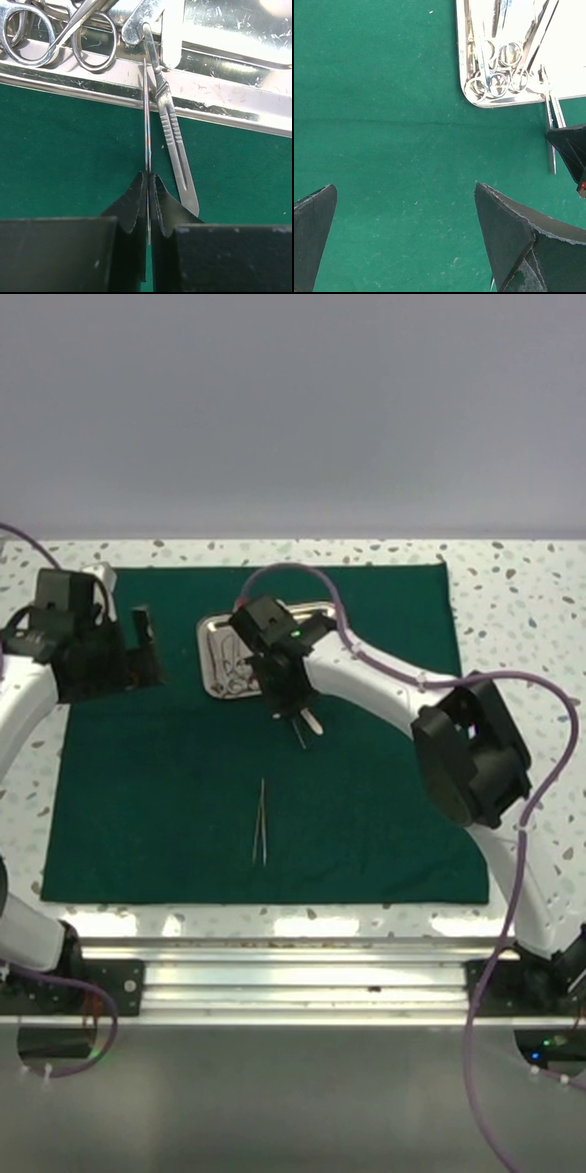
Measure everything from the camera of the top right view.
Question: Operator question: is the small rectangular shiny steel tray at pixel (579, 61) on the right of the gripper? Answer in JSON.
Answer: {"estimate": true}

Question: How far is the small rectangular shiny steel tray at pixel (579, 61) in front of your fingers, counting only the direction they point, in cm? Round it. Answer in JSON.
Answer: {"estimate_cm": 20}

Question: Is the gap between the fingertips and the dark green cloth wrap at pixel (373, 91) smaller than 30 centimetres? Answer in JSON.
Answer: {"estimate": true}

